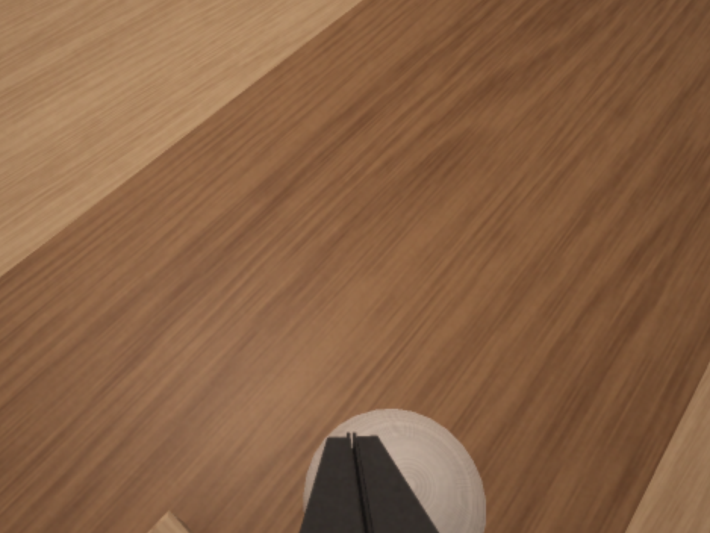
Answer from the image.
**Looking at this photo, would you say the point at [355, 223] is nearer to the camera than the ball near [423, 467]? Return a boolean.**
false

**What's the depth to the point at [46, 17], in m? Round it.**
0.32 m

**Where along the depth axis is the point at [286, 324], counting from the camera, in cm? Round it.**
24 cm

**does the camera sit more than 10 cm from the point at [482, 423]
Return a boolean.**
true

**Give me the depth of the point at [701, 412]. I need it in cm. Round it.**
24 cm

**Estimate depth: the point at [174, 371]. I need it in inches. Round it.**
9 in

